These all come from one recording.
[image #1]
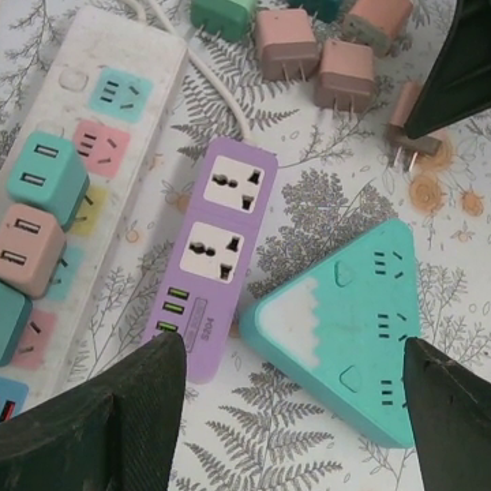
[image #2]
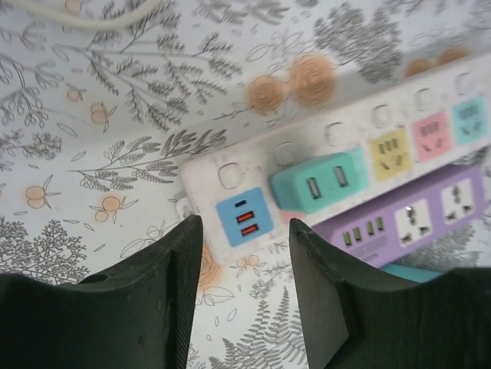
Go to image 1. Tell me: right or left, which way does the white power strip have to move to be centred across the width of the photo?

right

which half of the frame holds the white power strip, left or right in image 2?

right

